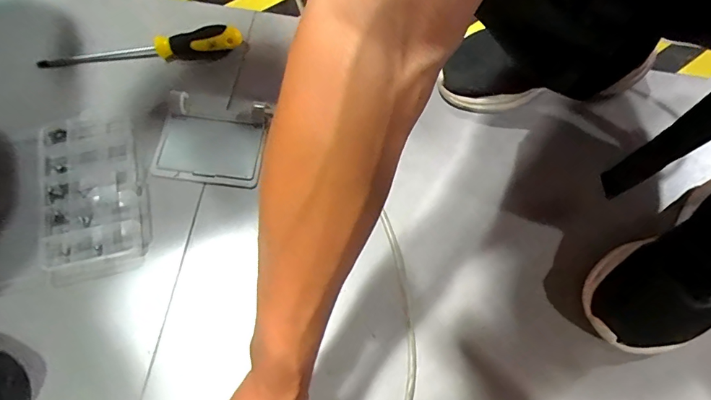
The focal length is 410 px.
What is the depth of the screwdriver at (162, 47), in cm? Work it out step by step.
Opposite edges: (35, 64), (243, 38)
True size parallel to the image plane: about 25.6 cm
Size in pixels = sqrt((243 - 35)^2 + (64 - 38)^2) = 210 px
Depth = focal length * true size / size in pixels = 410 * 25.6 / 210 = 50.0 cm
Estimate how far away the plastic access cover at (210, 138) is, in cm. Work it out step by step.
Opposite edges: (161, 131), (262, 147)
True size parallel to the image plane: about 11.9 cm
Size in pixels = sqrt((262 - 161)^2 + (147 - 131)^2) = 102 px
Depth = focal length * true size / size in pixels = 410 * 11.9 / 102 = 47.8 cm
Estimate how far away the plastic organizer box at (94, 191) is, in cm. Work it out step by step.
Opposite edges: (89, 118), (89, 279)
True size parallel to the image plane: about 17.7 cm
Size in pixels = 279 - 118 = 161 px
Depth = focal length * true size / size in pixels = 410 * 17.7 / 161 = 45.1 cm
